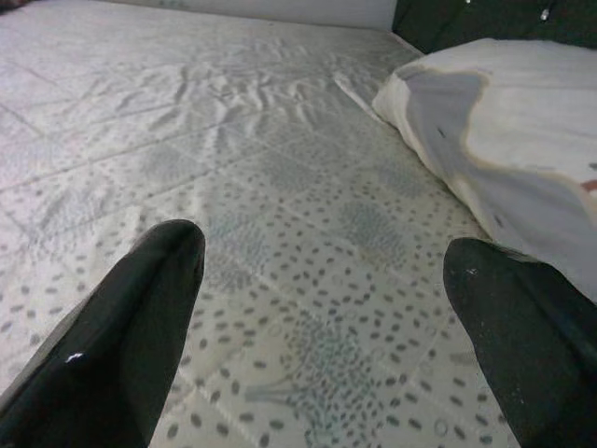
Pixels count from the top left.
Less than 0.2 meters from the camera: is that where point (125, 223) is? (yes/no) no
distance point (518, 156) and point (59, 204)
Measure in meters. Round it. 0.44 meters
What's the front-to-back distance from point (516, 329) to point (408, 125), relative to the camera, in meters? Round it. 0.47 meters
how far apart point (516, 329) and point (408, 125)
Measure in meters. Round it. 0.51 meters
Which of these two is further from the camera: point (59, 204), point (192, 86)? point (192, 86)
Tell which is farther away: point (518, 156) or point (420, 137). point (420, 137)
